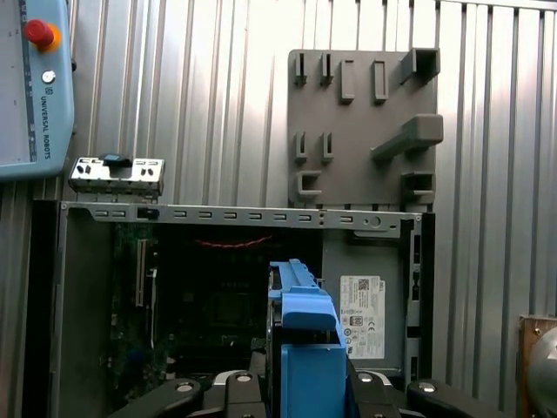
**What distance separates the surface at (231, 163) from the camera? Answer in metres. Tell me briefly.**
0.478 meters from the camera.

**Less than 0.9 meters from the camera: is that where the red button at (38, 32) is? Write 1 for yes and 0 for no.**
1

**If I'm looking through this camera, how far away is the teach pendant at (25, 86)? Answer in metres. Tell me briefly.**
Estimated at 0.431 meters.

